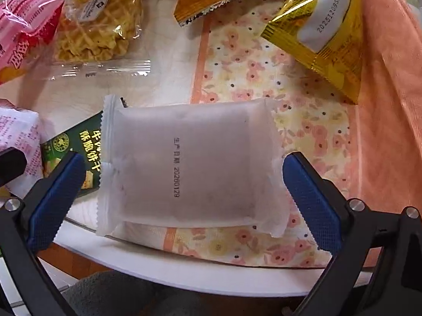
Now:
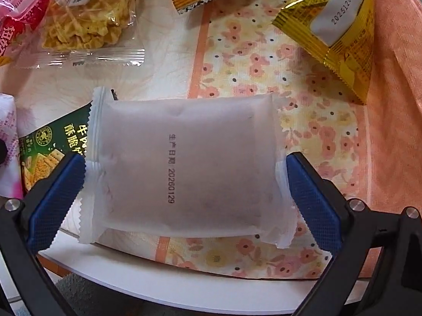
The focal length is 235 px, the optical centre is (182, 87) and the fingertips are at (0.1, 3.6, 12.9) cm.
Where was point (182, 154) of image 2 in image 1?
[186, 154]
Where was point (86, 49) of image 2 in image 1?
[97, 61]
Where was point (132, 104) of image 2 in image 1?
[140, 110]
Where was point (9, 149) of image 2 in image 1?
[33, 160]
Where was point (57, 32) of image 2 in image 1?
[70, 46]
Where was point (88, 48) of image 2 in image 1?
[99, 60]
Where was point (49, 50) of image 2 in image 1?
[63, 62]
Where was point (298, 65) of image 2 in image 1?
[292, 69]
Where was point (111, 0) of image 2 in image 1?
[118, 15]
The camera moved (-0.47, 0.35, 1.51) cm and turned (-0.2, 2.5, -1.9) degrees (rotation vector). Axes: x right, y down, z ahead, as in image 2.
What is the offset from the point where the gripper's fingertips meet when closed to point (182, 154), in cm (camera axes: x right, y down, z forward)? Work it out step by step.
Same point in image 1: (186, 154)
Lens distortion: small
With the camera's turn undone = (186, 154) rotated by (0.2, -2.5, 1.9) degrees = (174, 153)
Parallax in x = 174 - 182 = -8 px, too small to triangulate
Estimated depth ~ 9.7 cm
Right of the camera = (x - centre x) * depth / focal length = (182 - 182) * 9.7 / 235 = 0.0 cm
Down from the camera = (y - centre y) * depth / focal length = (154 - 87) * 9.7 / 235 = 2.8 cm
Offset = (right, down, depth) - fingertips = (0.0, 2.8, 9.7) - (0.1, 3.6, 12.9) = (-0.1, -0.8, -3.2) cm
Between the fingers? maybe
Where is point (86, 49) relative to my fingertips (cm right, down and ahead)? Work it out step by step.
Same point in image 1: (97, 61)
Lens distortion: small
With the camera's turn undone = (97, 61) rotated by (0.2, -2.5, 1.9) degrees = (86, 57)
Parallax in y = 57 - 49 = 8 px, too small to triangulate
Estimated depth ~ 15.1 cm
Right of the camera ~ -6.5 cm
Down from the camera ~ -2.6 cm
Offset = (right, down, depth) - fingertips = (-6.5, -2.6, 15.1) - (0.1, 3.6, 12.9) = (-6.6, -6.2, 2.2) cm
Between the fingers? no
